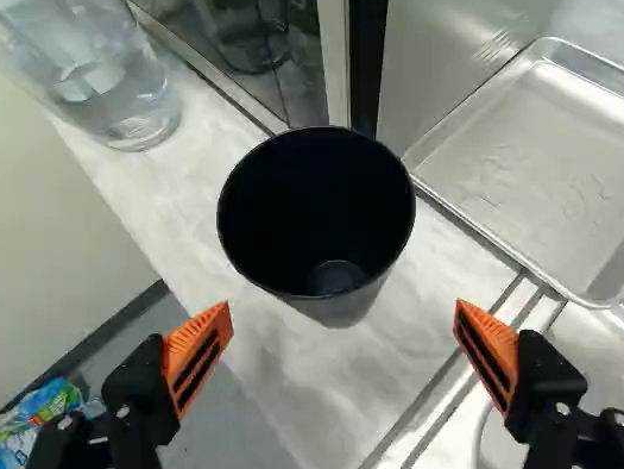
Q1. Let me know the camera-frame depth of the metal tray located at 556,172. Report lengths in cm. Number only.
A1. 28.4

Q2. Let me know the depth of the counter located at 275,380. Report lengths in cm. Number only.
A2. 24.5

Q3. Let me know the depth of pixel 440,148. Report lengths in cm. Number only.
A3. 31.8

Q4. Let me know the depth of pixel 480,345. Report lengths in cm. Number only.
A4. 13.6

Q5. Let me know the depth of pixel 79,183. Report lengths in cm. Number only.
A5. 78.4

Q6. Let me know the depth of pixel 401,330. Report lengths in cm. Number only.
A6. 24.2

